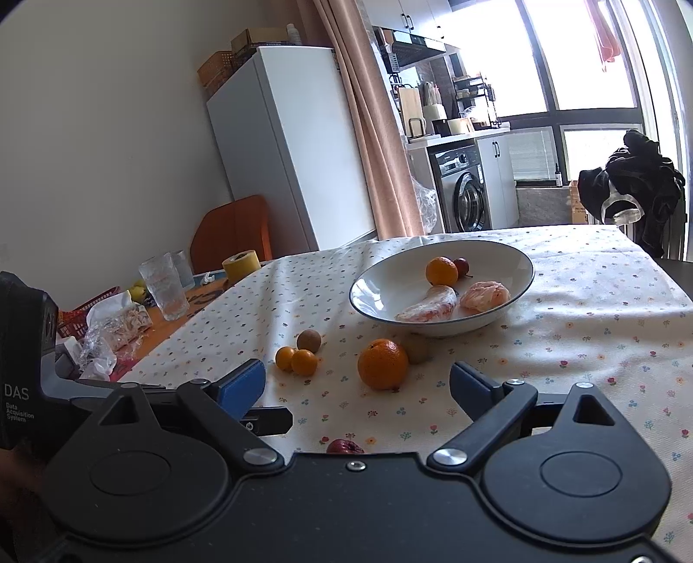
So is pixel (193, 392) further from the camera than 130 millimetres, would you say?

No.

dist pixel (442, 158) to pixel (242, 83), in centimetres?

Roughly 113.9 centimetres in a straight line.

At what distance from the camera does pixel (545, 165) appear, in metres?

The camera is 2.313 metres from pixel (545, 165).

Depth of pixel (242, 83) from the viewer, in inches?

Around 40.7 inches.

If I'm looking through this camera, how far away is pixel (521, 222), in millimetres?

2580 millimetres.

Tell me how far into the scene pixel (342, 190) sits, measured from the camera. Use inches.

The camera is 49.1 inches from pixel (342, 190).

